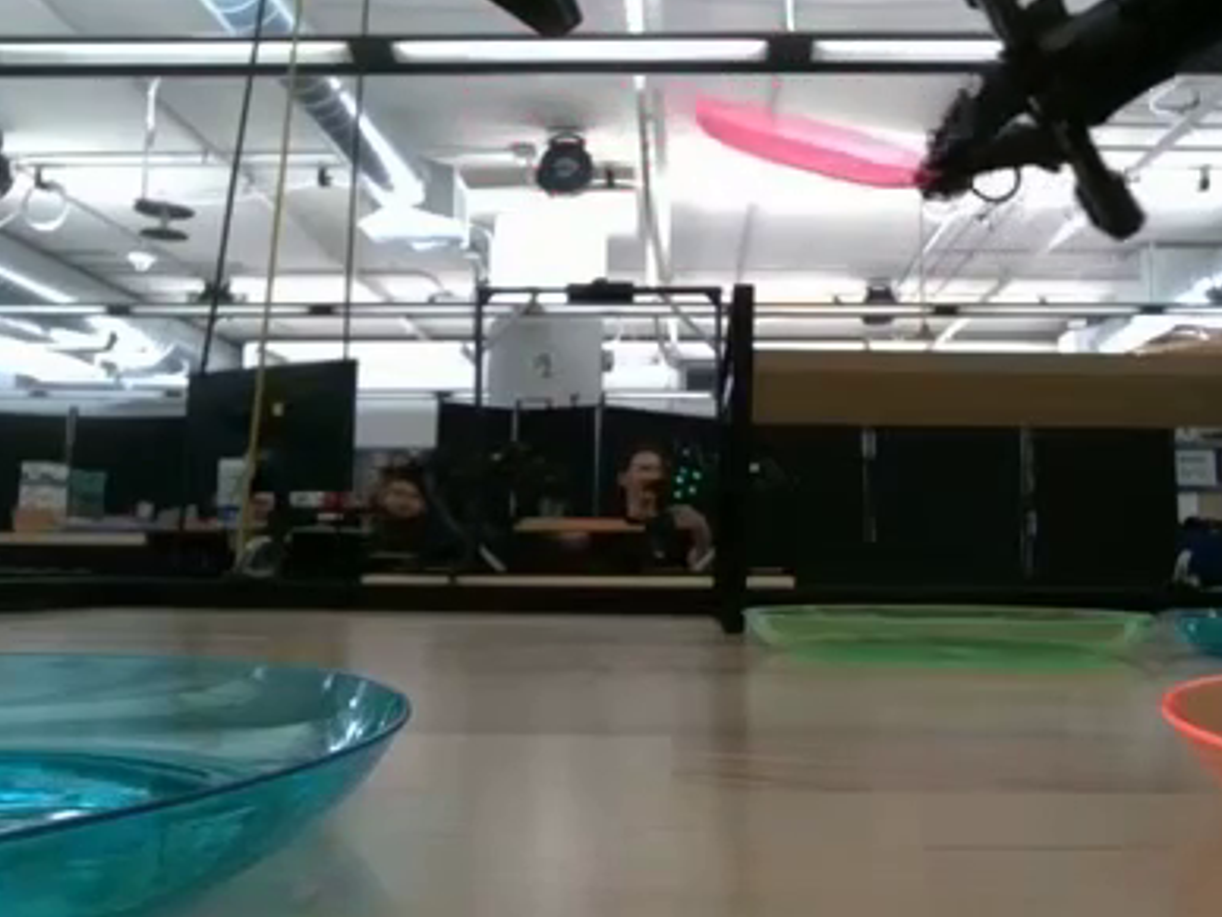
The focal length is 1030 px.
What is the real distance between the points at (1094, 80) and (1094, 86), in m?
0.003
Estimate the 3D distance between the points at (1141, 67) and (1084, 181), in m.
0.068
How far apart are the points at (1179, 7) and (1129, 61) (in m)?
0.034
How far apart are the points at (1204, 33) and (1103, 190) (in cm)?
9.2
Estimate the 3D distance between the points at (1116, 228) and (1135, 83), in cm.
7.8
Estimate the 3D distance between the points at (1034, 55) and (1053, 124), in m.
0.044
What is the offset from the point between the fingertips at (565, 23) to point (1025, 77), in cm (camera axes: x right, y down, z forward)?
24.2, -1.7, 11.1
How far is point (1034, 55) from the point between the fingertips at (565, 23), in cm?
26.7
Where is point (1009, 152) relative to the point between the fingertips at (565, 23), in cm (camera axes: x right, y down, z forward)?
23.8, 2.1, 12.4
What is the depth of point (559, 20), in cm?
44.0
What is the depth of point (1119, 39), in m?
0.552
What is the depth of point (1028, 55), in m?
0.563
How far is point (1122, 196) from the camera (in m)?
0.579
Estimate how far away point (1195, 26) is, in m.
0.547
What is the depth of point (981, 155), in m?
0.586
